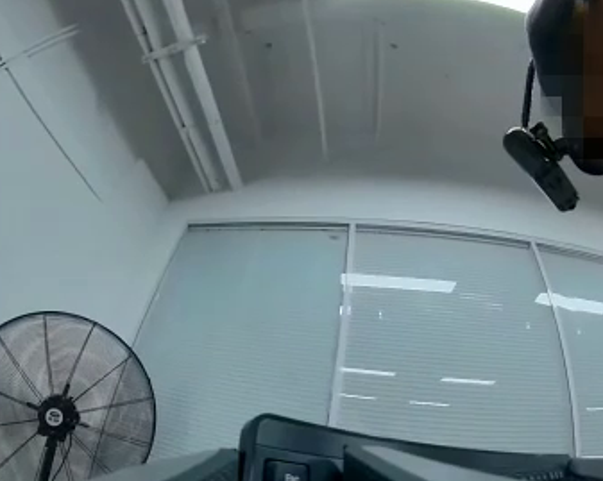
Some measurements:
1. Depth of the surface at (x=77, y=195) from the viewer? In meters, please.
1.11
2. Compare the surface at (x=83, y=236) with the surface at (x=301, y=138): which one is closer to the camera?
surface at (x=83, y=236)
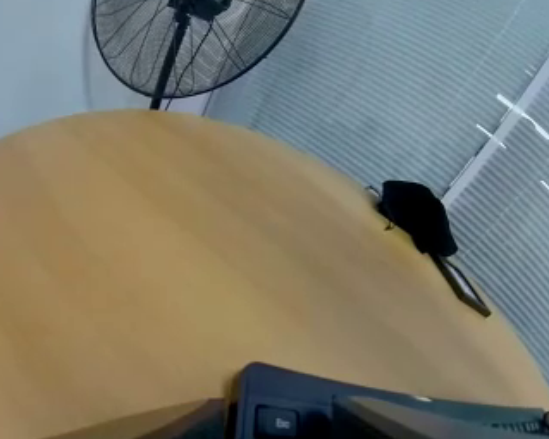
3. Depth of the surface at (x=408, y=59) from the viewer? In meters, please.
0.74
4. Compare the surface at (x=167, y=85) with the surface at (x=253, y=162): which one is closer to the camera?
surface at (x=253, y=162)
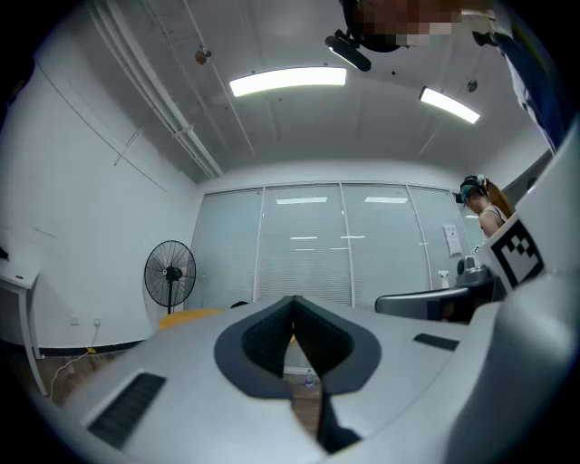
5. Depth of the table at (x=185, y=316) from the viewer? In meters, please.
0.73
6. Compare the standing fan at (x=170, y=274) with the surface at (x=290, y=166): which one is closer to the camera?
standing fan at (x=170, y=274)
